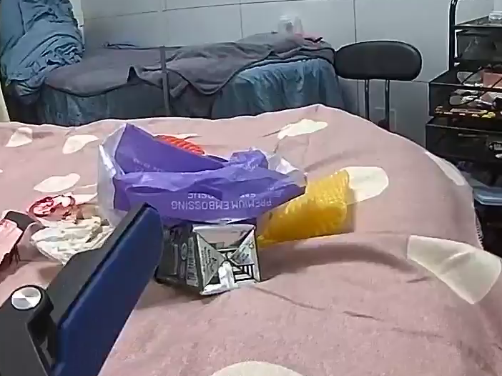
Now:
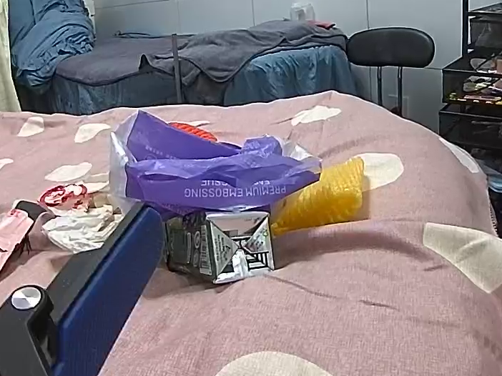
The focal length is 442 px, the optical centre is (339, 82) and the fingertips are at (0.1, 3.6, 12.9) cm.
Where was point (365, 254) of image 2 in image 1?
[349, 266]
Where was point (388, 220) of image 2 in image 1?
[372, 233]
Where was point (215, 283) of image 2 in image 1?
[202, 294]
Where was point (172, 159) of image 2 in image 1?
[159, 172]
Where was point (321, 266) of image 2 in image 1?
[306, 278]
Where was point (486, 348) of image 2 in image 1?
[470, 358]
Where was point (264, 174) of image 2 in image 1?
[249, 187]
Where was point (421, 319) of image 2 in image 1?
[405, 330]
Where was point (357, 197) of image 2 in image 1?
[342, 210]
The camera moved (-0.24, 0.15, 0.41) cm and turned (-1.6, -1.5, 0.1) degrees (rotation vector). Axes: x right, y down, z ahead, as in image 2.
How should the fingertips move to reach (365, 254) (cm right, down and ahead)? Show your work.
In image 1: (349, 266)
Lens distortion: too large to triangulate
Depth by eye ~ 28.0 cm
Right of the camera ~ 1.7 cm
Down from the camera ~ 11.5 cm
Offset = (right, down, depth) - fingertips = (1.7, 11.5, 28.0) - (0.1, 3.6, 12.9) = (1.6, 7.9, 15.1) cm
Would the fingertips close on that exact spot? no
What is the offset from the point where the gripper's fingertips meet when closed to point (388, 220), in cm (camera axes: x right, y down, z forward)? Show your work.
In image 1: (372, 233)
Lens distortion: small
Corrected for the turn = (372, 233) rotated by (1.6, 1.5, -0.1) degrees = (384, 220)
Disparity in x = 384 - 388 = -4 px, too small to triangulate
Depth by eye ~ 30.1 cm
Right of the camera ~ 3.5 cm
Down from the camera ~ 9.8 cm
Offset = (right, down, depth) - fingertips = (3.5, 9.8, 30.1) - (0.1, 3.6, 12.9) = (3.4, 6.2, 17.2) cm
Would the fingertips close on that exact spot? no
